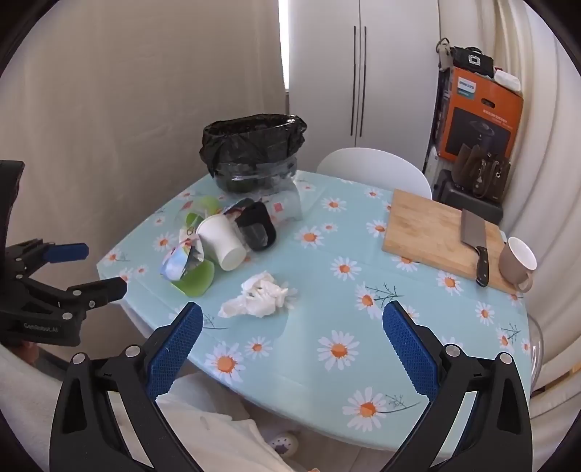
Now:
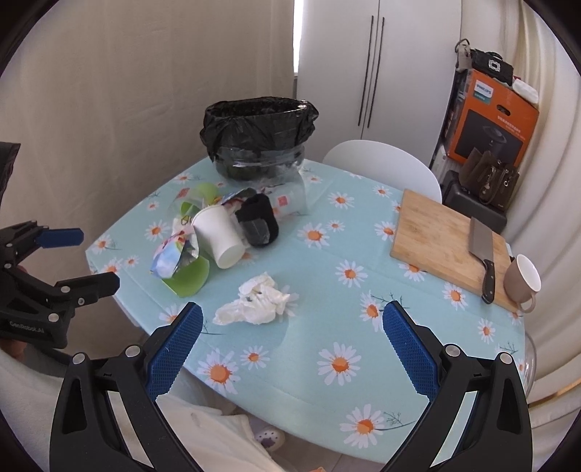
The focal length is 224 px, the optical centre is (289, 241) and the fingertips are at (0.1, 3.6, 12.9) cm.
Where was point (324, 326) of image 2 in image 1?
[322, 316]
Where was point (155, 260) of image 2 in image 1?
[164, 265]
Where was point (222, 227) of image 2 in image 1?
[224, 233]
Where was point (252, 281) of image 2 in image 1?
[253, 278]
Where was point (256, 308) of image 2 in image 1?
[257, 301]
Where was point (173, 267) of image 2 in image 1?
[181, 270]
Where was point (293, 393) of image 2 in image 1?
[295, 379]
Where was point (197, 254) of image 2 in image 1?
[203, 258]
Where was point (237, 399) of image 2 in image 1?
[243, 388]
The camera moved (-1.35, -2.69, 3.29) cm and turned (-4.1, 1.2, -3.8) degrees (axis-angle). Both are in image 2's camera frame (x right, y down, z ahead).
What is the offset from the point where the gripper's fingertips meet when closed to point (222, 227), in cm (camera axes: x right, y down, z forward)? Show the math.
In image 1: (224, 233)
Lens distortion: small
Without the rotation = (224, 233) rotated by (4.1, -1.2, 3.8) degrees = (220, 212)
Disparity in y = 212 - 227 = -15 px
Pixels from centre = 212 - 241 = -29 px
Depth = (focal length · move down - pixels from centre · move ahead) / disparity = (224 · (-2.69) - (-29) · 3.29) / (-15) = (-602.56 - (-95.41)) / (-15) = -507.15 / (-15) = 33.8 cm
Right of the camera ≈ -10.4 cm
Down from the camera ≈ -2.2 cm
Offset = (right, down, depth) - fingertips = (-10.4, -2.2, 33.8) - (0.1, 3.6, 12.9) = (-10.5, -5.8, 20.9) cm
Between the fingers? no
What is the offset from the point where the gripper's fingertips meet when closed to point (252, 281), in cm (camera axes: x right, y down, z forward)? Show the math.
In image 1: (253, 278)
Lens distortion: small
Without the rotation = (253, 278) rotated by (4.1, -1.2, 3.8) degrees = (247, 259)
Disparity in y = 259 - 281 = -22 px
Pixels from centre = 259 - 241 = 18 px
Depth = (focal length · move down - pixels from centre · move ahead) / disparity = (224 · (-2.69) - 18 · 3.29) / (-22) = (-602.56 - 59.22) / (-22) = -661.78 / (-22) = 30.1 cm
Right of the camera ≈ -5.1 cm
Down from the camera ≈ 5.6 cm
Offset = (right, down, depth) - fingertips = (-5.1, 5.6, 30.1) - (0.1, 3.6, 12.9) = (-5.2, 2.0, 17.2) cm
Between the fingers? no
